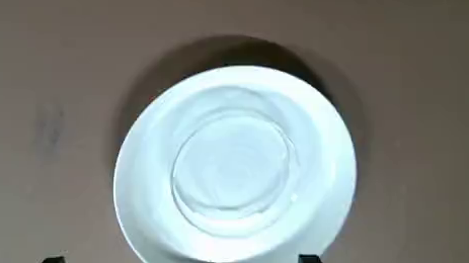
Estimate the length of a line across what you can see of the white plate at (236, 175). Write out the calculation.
Physical size ~ 18.5 cm
Edges: (114, 180), (355, 180)
Apparent size = 355 - 114 = 241 px
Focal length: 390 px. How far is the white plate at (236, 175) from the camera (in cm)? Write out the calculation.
Distance from the camera = focal length * physical size / apparent size = 390 * 18.5 / 241 = 29.9 cm
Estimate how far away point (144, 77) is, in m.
0.284
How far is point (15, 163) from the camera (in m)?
0.288
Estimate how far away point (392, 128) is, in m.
0.321
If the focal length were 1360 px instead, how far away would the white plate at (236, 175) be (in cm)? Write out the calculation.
Distance from the camera = focal length * physical size / apparent size = 1360 * 18.5 / 241 = 104.4 cm
